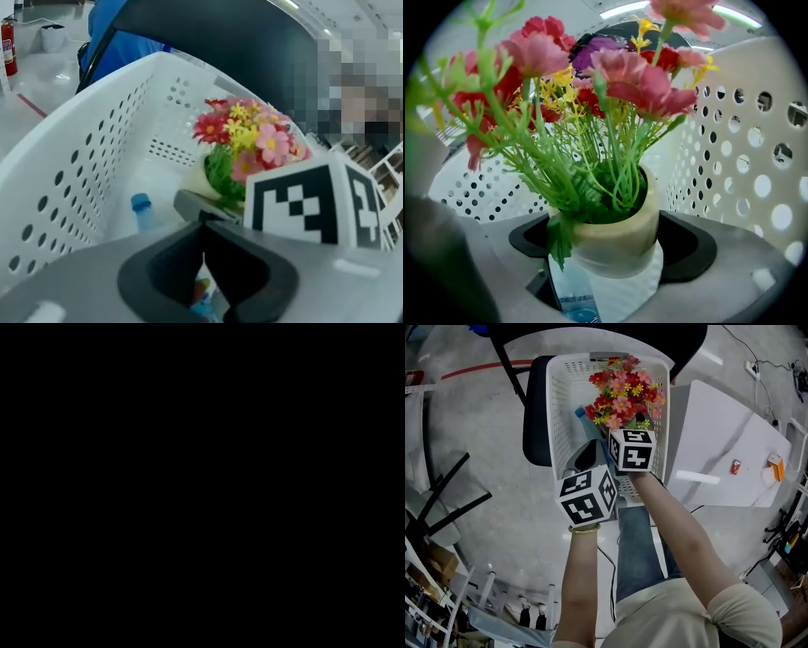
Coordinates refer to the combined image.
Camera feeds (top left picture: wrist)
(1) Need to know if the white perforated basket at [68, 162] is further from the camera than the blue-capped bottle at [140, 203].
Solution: No
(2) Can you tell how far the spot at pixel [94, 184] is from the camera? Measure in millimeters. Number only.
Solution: 111
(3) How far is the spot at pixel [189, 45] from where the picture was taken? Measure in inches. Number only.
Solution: 8
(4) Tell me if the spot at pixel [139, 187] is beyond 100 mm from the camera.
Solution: Yes
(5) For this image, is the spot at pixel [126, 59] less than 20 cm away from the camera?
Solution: No
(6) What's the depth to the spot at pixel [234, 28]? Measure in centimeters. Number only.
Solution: 19
